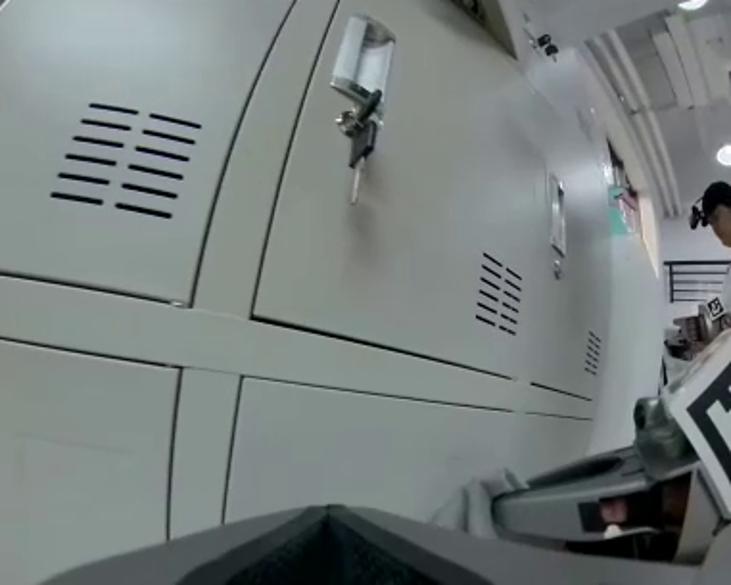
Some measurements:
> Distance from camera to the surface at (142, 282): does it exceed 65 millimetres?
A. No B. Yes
B
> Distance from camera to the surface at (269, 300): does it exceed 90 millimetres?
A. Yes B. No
A
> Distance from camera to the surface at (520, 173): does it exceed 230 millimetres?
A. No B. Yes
B
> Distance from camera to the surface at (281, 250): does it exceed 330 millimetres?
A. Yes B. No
B
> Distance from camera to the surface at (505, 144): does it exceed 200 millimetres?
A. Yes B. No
A
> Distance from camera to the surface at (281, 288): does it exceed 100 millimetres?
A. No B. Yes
B
